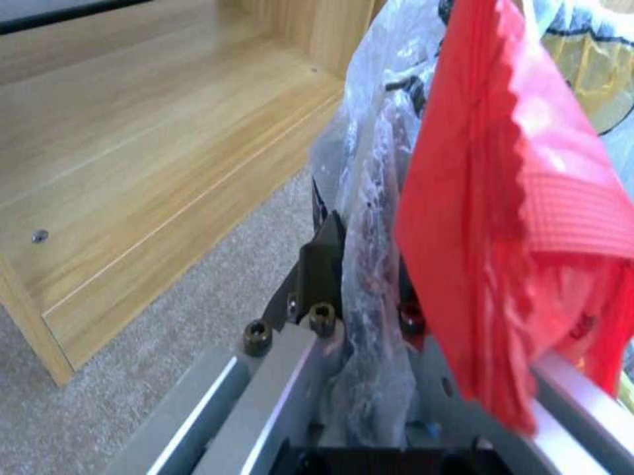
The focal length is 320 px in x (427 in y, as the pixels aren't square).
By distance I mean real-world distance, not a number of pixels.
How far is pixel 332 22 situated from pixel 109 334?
0.532 meters

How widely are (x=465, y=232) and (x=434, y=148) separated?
0.020m

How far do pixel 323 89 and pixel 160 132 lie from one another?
29.4cm

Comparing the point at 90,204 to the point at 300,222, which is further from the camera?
the point at 300,222

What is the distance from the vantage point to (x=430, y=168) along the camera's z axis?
0.091 meters

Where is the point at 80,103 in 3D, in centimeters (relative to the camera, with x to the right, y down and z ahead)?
(-32.7, -14.1, 43.8)

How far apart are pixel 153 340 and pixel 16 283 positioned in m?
0.147

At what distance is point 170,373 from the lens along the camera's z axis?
0.364m

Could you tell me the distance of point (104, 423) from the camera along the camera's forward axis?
1.064 ft

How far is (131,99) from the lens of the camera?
1.524ft

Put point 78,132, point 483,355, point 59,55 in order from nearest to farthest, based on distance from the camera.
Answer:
point 483,355
point 78,132
point 59,55

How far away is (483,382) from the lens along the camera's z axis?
2.99 inches

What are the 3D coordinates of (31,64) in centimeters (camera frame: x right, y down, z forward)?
(-41.9, -19.3, 46.4)

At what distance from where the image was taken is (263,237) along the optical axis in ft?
1.645

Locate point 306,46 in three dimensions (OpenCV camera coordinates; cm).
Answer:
(-2.3, -29.8, 65.7)

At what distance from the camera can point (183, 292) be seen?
0.420 metres

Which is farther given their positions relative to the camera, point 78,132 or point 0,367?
point 78,132

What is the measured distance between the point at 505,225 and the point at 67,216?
16.04 inches

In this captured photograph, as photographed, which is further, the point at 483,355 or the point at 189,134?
the point at 189,134

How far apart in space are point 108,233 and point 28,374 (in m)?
0.138

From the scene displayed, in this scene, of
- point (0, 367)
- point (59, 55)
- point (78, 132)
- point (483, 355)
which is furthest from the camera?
point (59, 55)

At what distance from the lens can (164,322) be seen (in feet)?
1.291

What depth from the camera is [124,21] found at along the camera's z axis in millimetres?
582
